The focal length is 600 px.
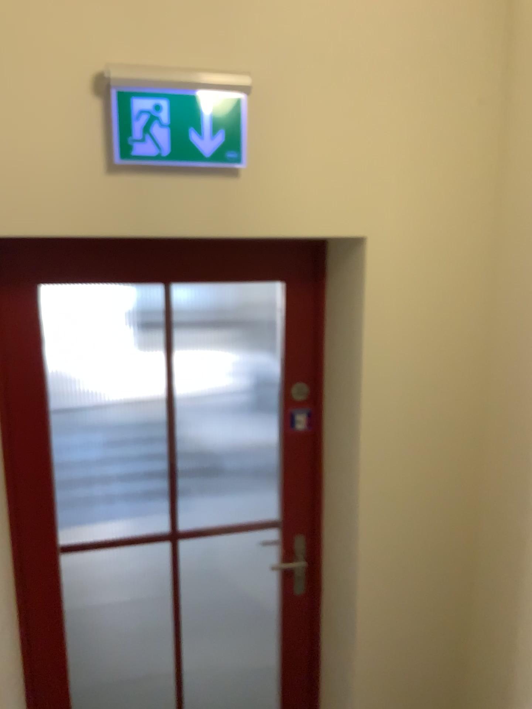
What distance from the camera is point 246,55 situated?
147cm

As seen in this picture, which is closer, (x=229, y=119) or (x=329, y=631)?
(x=229, y=119)

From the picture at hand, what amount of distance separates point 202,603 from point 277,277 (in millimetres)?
2316

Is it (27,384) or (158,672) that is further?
(158,672)

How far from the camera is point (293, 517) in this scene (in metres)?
2.11

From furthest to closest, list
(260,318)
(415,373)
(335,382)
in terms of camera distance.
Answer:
(260,318) > (335,382) > (415,373)

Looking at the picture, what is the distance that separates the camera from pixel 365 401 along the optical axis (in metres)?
1.73

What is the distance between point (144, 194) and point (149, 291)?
0.46 meters

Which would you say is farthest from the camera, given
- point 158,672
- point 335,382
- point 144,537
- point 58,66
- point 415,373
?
point 158,672

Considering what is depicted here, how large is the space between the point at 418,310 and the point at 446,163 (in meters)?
0.41

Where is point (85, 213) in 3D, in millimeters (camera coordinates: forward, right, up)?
(1451, -437, 336)

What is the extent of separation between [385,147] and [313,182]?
0.22 m

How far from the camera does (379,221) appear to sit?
1.64 meters

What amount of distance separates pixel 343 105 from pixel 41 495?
1.46m

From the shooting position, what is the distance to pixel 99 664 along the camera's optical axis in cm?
301

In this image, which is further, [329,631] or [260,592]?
[260,592]

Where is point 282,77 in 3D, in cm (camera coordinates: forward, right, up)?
(150, 4, 69)

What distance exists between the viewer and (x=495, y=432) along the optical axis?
1622mm

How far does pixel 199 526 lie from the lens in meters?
2.19

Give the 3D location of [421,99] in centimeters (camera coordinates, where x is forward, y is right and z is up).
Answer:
(160, 41, 67)

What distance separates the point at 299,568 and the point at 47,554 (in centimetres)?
86

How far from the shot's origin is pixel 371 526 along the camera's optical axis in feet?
5.94

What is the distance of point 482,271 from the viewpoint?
5.67 feet
